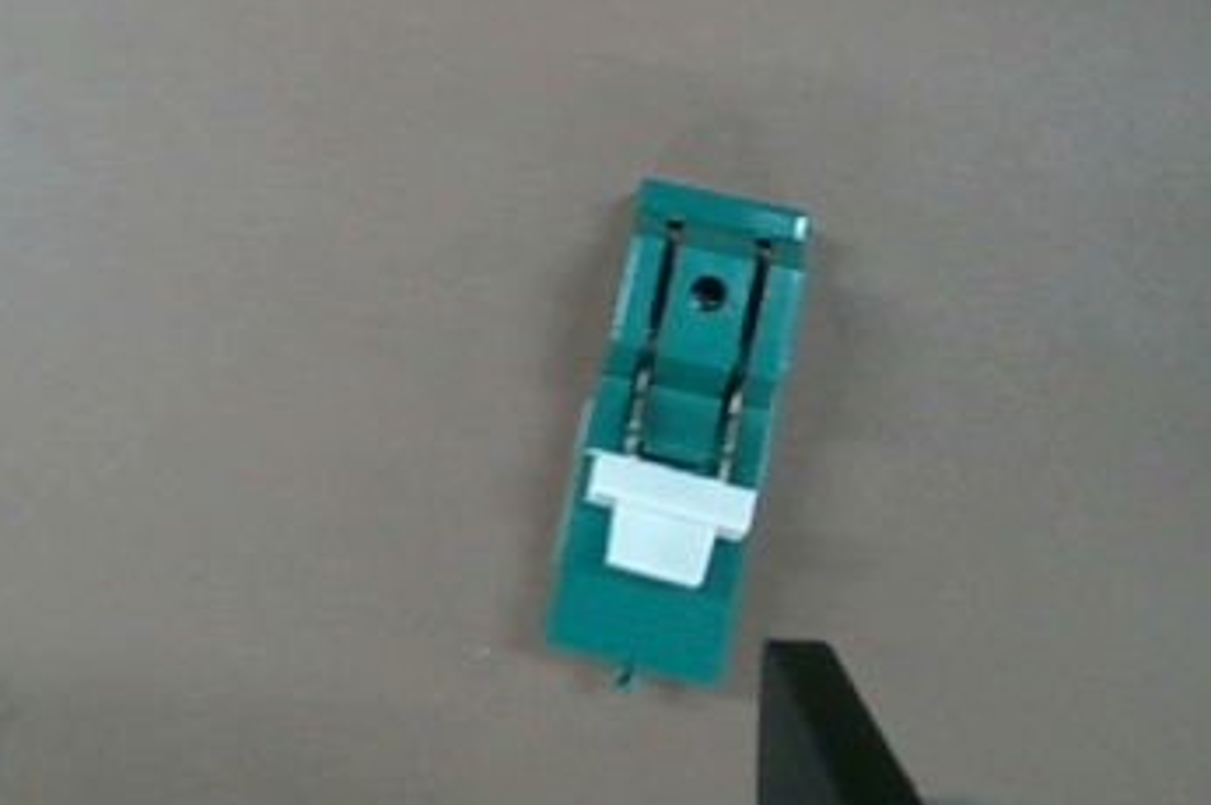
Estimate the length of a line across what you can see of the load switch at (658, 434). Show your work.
True size: about 4.4 cm
Edges: (586, 419), (764, 458)
Size in the image = sqrt((764 - 586)^2 + (458 - 419)^2) = 182 px
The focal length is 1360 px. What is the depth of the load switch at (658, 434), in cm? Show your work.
Depth = focal length * true size / size in the image = 1360 * 4.4 / 182 = 32.9 cm
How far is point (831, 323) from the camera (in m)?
0.363
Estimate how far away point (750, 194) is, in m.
0.371
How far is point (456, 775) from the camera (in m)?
0.352
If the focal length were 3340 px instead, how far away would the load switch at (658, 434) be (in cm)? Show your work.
Depth = focal length * true size / size in the image = 3340 * 4.4 / 182 = 80.7 cm
